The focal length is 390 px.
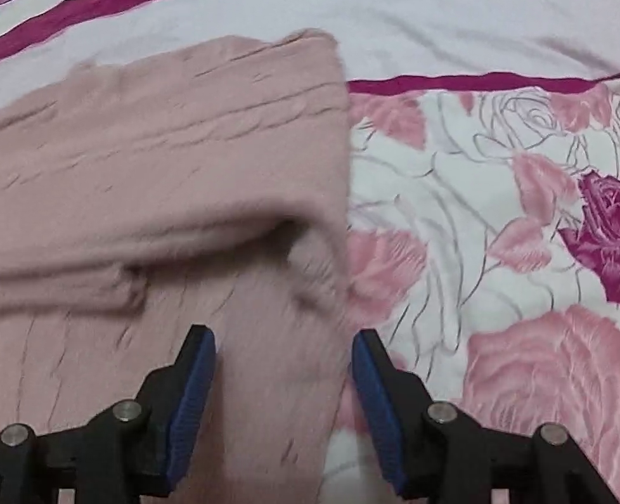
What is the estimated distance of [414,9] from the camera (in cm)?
25.2

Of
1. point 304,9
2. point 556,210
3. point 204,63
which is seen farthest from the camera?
point 304,9

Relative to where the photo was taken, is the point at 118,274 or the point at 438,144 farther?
the point at 438,144

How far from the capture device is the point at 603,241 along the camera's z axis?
0.486 feet

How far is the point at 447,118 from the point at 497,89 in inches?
1.92

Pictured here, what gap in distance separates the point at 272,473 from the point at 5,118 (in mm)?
309

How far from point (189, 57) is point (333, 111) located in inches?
4.43

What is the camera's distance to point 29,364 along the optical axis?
132 mm

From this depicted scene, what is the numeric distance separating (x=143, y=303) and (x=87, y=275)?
0.029 m

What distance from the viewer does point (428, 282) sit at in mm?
146

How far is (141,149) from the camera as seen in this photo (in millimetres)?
186

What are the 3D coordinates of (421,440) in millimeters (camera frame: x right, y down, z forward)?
(25, 41, 76)

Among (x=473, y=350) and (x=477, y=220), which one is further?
(x=477, y=220)

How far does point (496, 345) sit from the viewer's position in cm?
13.2

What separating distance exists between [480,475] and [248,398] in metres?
0.087

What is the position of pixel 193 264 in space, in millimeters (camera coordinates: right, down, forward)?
(-46, 5, 151)

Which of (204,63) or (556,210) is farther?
(204,63)

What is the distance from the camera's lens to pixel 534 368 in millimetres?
126

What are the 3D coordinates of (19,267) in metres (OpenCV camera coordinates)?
(-0.137, 0.008, 0.147)

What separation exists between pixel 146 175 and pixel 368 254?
4.37 inches

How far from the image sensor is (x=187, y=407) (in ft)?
0.284

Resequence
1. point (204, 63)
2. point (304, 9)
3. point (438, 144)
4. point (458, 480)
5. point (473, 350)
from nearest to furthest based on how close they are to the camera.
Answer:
point (458, 480), point (473, 350), point (438, 144), point (204, 63), point (304, 9)

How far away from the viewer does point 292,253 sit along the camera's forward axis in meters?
0.145
